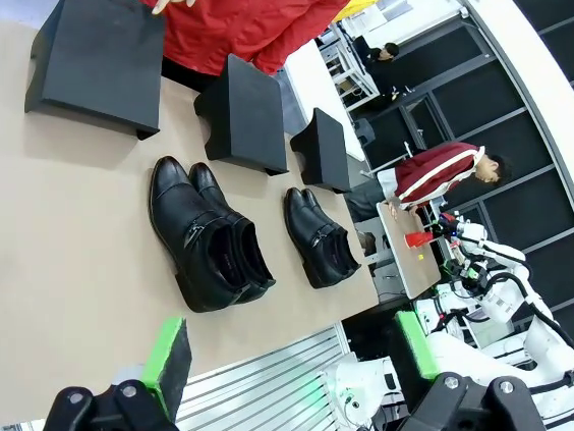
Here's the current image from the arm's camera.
Question: Please verify whether the lens is less than 10000 millimeters from the point at (426, 34).
[1] No
[2] Yes
Answer: 2

Question: What's the camera depth reading for the point at (379, 397)?
[1] 1410 millimeters
[2] 2833 millimeters
[3] 1999 millimeters
[4] 995 millimeters
Answer: 4

Question: Which is closer to where the photo was taken from, the point at (381, 342) or the point at (44, 197)?
[1] the point at (381, 342)
[2] the point at (44, 197)
Answer: 2

Question: Is the point at (161, 234) or is the point at (15, 357) the farther one from the camera?
[1] the point at (15, 357)
[2] the point at (161, 234)
Answer: 2

Question: Estimate the distance from the camera to the point at (550, 83).
[1] 5229 millimeters
[2] 8292 millimeters
[3] 3297 millimeters
Answer: 3

Question: need distance the point at (426, 34) to the point at (379, 397)
[1] 4791 millimeters
[2] 11478 millimeters
[3] 3095 millimeters
[4] 7415 millimeters
Answer: 1

Question: What is the distance between the point at (381, 342) and the point at (44, 197), measured point to point?
[1] 3352 millimeters
[2] 2041 millimeters
Answer: 2

